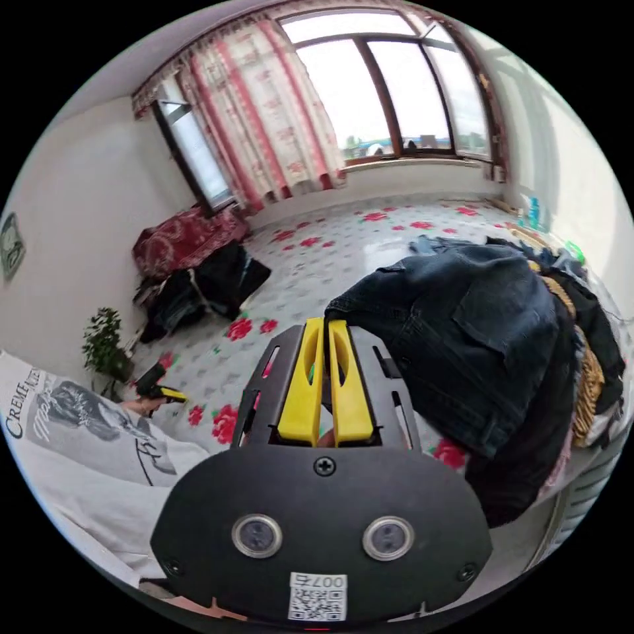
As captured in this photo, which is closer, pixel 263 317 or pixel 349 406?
pixel 349 406

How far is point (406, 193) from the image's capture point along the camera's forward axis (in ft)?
4.152

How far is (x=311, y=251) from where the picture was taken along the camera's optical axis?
103.8cm

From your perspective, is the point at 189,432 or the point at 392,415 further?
the point at 189,432

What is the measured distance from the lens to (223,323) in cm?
81.0

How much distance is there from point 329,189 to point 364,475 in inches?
69.92

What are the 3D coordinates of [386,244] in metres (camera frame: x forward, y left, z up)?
(0.876, -0.352, 0.407)

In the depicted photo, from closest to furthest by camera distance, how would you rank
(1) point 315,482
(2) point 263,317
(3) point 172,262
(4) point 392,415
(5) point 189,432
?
(1) point 315,482 < (4) point 392,415 < (5) point 189,432 < (2) point 263,317 < (3) point 172,262

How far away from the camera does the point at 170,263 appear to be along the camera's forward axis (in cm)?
104.1

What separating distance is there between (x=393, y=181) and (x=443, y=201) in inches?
18.30

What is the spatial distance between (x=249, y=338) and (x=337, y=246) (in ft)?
2.256

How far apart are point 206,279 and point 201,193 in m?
1.102

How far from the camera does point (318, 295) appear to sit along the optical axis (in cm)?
73.5

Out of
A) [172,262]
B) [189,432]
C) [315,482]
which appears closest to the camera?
[315,482]

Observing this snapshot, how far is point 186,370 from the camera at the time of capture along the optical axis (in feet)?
2.196

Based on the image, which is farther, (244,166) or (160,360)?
(244,166)

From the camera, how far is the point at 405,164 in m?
1.068

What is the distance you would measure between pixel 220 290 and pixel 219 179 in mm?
1627

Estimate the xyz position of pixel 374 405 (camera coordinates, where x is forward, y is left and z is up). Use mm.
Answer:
(65, -22, -32)

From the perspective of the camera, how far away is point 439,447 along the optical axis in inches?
11.10

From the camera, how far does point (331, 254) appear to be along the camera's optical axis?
3.091 feet

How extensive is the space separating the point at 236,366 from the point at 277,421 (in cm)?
61.6

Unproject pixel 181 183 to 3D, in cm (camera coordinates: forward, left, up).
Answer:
(133.6, 149.0, 151.7)
